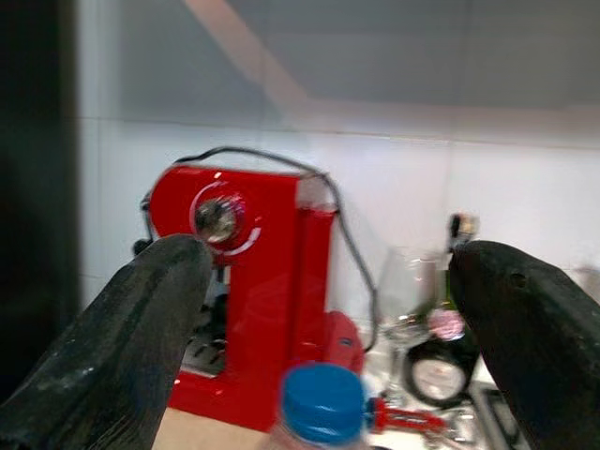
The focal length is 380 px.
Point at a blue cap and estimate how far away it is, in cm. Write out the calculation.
Position in the image: (322, 400)
Opposite edges: (279, 400), (366, 408)
Apparent size = √((366 - 279)² + (408 - 400)²) = 87 px
Physical size ≈ 3.1 cm
Depth = focal length · physical size / apparent size = 380 · 3.1 / 87 = 13.5 cm
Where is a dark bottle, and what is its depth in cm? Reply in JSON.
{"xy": [442, 361], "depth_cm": 44.2}
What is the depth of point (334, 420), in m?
0.125
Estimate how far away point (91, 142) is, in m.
0.658
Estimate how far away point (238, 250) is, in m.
0.387
